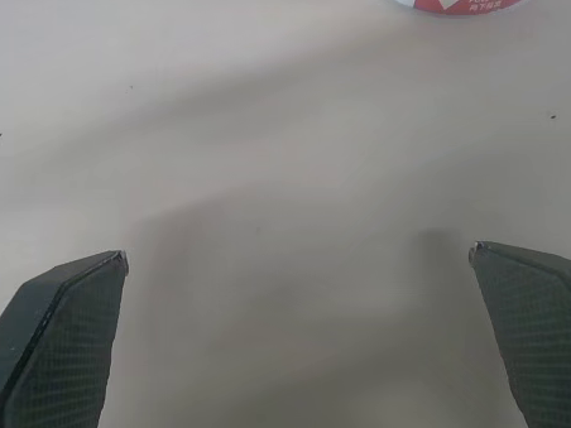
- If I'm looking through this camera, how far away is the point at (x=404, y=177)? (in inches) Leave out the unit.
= 4.8
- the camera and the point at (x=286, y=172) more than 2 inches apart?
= Yes.
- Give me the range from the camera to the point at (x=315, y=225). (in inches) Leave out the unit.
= 4.6
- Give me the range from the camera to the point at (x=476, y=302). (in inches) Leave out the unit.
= 4.2
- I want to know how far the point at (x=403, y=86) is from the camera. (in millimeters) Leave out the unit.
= 134
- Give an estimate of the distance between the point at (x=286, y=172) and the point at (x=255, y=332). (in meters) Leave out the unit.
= 0.041
